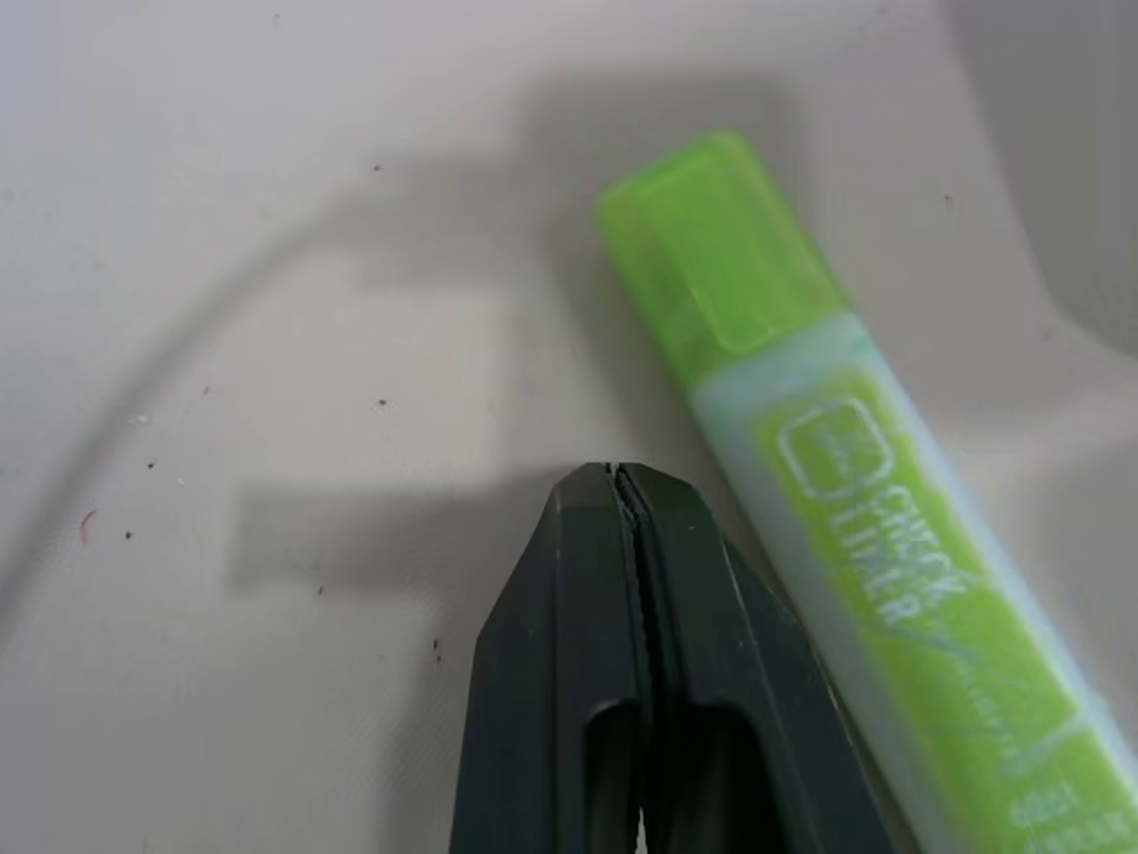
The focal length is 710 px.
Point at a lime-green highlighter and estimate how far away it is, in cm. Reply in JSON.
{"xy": [1001, 755], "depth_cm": 7.4}
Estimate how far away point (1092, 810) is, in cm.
7.2
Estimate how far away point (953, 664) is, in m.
0.076
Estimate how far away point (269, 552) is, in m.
0.100
